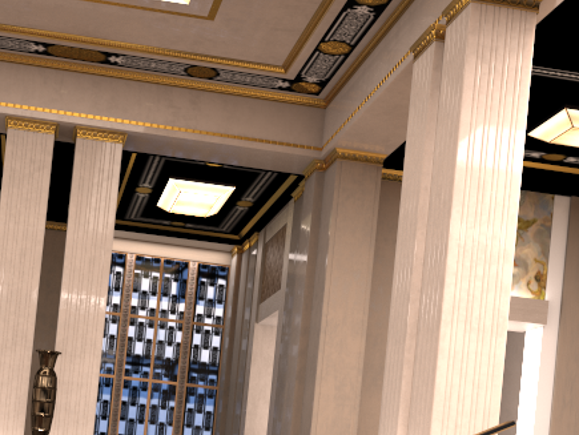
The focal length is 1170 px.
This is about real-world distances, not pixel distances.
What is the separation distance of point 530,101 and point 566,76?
0.97 metres

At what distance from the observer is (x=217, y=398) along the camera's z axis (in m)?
25.1

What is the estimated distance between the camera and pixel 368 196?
18164 millimetres

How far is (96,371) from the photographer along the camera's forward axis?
17.4m

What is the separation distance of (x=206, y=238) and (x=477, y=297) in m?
13.4

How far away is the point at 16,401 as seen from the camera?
1703 cm

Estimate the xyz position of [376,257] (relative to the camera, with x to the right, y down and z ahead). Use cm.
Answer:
(134, 63, 1875)

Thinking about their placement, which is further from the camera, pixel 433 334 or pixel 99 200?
pixel 99 200

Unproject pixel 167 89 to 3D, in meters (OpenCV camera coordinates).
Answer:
(-1.86, -1.89, 18.39)

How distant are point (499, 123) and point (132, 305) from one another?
14.0 m

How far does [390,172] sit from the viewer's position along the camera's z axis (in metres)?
19.1

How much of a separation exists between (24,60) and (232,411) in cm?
895

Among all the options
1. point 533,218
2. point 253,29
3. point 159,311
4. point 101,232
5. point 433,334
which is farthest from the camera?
point 159,311

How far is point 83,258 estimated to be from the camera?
17723mm

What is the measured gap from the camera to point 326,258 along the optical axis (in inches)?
704

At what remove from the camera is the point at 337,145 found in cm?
1808

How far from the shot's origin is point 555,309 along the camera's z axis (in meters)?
19.3

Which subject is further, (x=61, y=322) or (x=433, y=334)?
(x=61, y=322)

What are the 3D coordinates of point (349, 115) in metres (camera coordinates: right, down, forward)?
(0.82, -1.39, 17.33)

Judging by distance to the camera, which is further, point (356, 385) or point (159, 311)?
point (159, 311)

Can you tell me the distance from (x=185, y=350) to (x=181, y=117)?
804cm

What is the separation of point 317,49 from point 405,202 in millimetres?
3964

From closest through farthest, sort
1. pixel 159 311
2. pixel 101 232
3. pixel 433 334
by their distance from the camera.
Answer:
1. pixel 433 334
2. pixel 101 232
3. pixel 159 311
